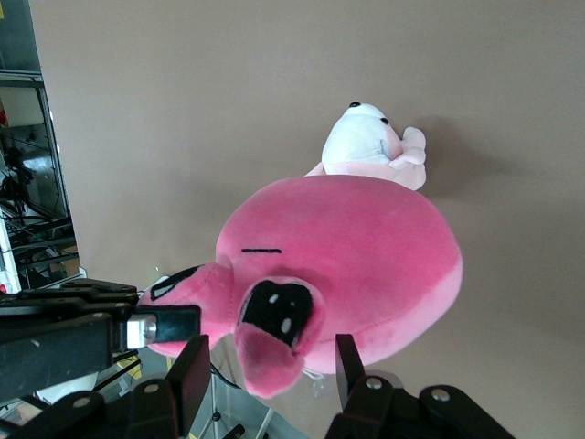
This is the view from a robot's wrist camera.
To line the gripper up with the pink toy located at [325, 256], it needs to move 29 millimeters to the right.
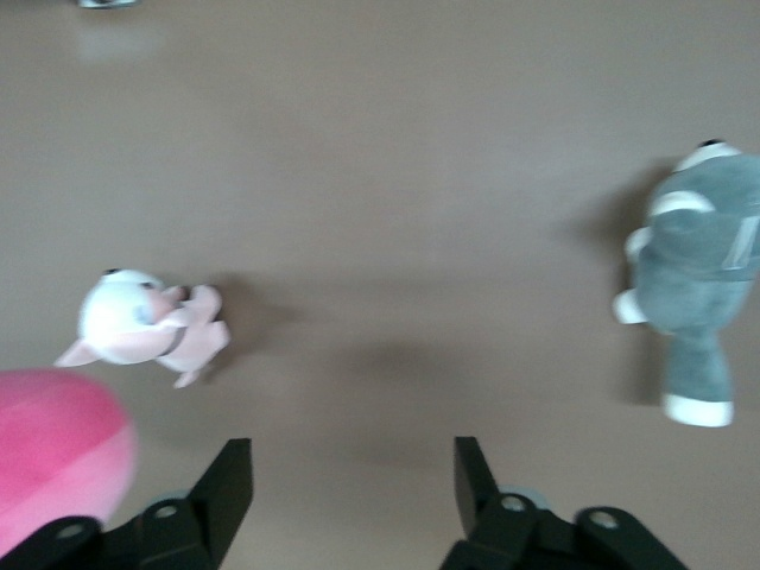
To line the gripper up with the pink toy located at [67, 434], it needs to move 187 millimeters to the left.
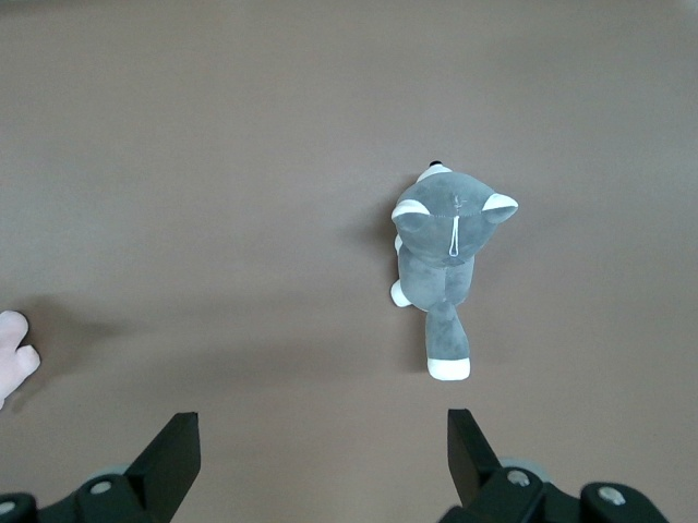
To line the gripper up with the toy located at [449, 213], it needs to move 121 millimeters to the right.
